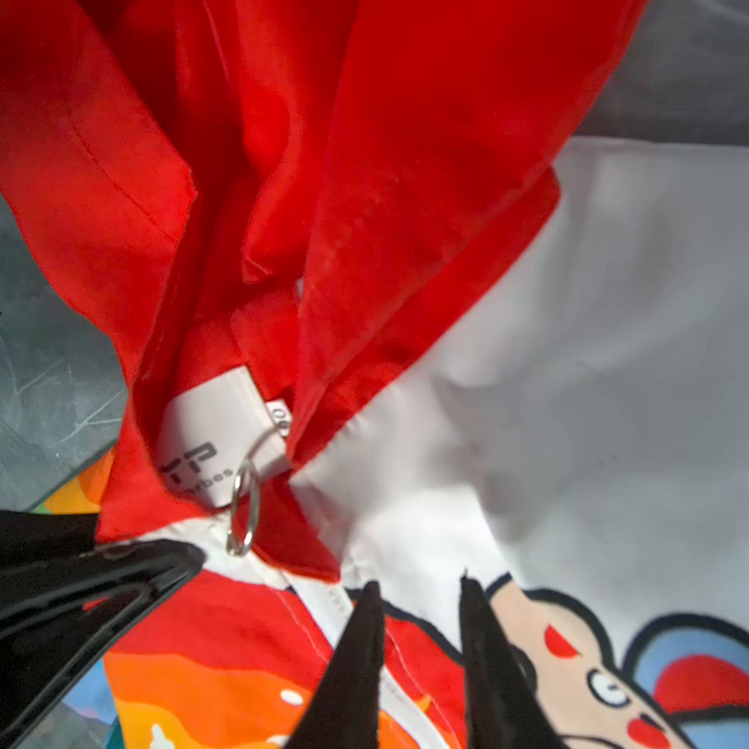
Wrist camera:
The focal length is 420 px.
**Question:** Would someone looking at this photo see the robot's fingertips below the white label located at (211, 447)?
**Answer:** Yes.

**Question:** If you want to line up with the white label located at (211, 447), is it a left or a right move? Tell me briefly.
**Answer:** Left!

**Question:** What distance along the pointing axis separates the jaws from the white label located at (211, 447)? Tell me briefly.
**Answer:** It's 23 millimeters.

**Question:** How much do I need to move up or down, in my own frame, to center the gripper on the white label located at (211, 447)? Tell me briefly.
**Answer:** Offset is 24 millimeters up.

